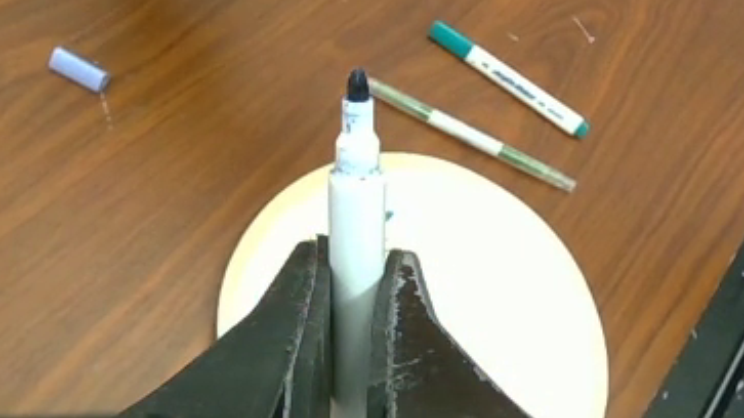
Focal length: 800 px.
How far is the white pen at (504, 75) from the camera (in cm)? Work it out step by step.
Physical size ≈ 12.2 cm
Edge pixels: (433, 27), (587, 132)
Size in the image = √((587 − 433)² + (132 − 27)²) = 186 px
Depth = focal length × physical size / size in the image = 800 × 12.2 / 186 = 52.5 cm
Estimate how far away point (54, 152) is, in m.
0.412
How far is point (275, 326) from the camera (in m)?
0.105
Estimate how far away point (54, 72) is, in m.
0.435
